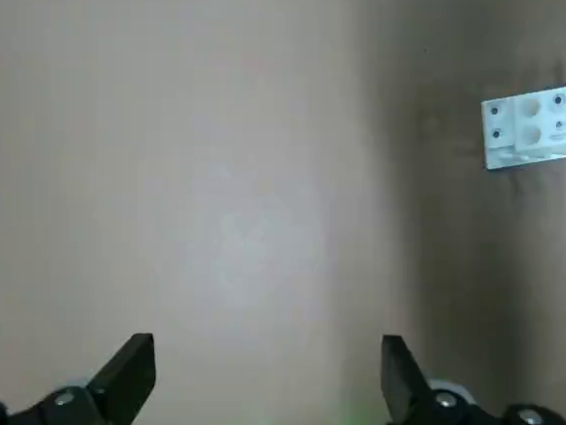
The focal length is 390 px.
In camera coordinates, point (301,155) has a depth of 592 millimetres.
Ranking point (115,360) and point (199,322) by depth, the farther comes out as point (199,322).
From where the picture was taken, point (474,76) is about 550 millimetres away.
